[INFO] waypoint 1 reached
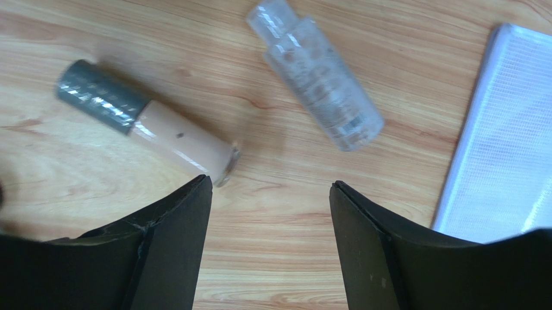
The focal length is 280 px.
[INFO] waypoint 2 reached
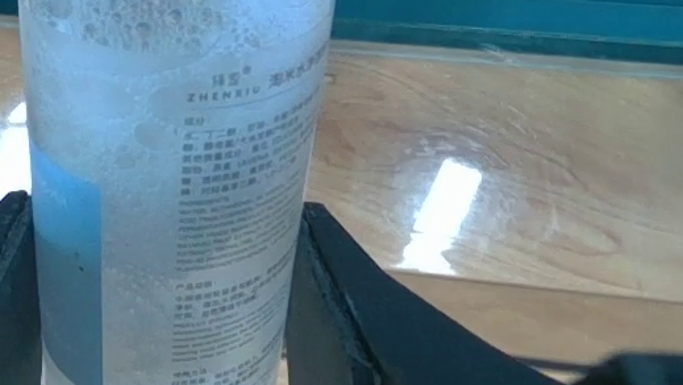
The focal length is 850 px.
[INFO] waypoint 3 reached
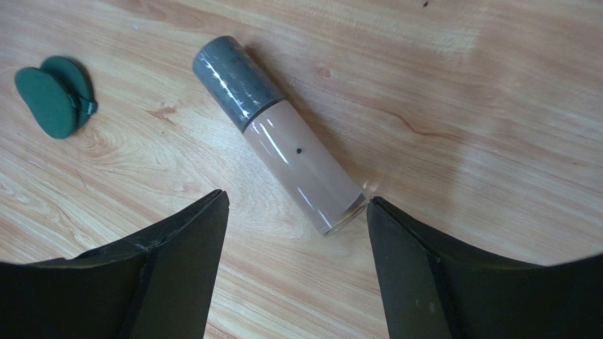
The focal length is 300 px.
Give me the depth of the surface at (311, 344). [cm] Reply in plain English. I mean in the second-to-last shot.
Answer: Its depth is about 11.3 cm.
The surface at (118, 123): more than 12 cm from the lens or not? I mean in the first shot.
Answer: yes
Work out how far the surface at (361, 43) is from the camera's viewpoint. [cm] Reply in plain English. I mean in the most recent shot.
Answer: It's roughly 15.9 cm from the lens.
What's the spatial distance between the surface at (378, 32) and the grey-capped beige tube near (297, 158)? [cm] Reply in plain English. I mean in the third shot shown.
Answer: About 7.8 cm apart.
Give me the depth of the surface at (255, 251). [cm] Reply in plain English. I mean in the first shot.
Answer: The surface at (255, 251) sits about 24.4 cm away.
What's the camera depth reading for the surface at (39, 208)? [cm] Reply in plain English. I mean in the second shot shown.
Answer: The camera is 11.7 cm from the surface at (39, 208).
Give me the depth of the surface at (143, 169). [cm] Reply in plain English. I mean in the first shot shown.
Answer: Somewhere near 20.8 cm.
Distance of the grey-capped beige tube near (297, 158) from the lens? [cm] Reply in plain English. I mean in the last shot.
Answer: 15.3 cm or so.
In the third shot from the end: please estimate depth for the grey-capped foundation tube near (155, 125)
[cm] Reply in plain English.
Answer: 17.8 cm from the camera.
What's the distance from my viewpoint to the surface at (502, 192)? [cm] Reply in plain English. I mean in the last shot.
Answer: The surface at (502, 192) sits about 15.0 cm away.
